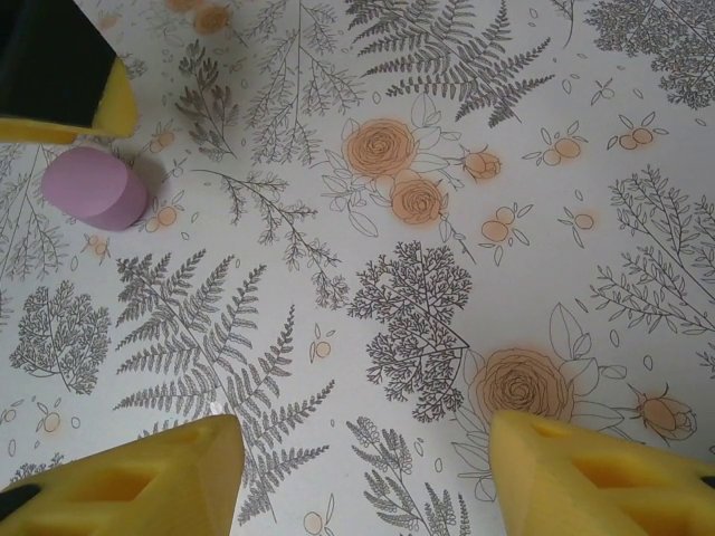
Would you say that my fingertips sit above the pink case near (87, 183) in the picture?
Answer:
No.
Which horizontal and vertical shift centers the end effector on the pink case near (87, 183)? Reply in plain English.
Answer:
The in-plane displacement between the gripper axis and the pink case near (87, 183) amounts to 15.3 cm to the left and 1.2 cm up.
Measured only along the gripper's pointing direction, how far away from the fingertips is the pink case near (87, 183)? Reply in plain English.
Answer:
The remaining forward travel before the fingers are even with the pink case near (87, 183) is 17.0 cm.
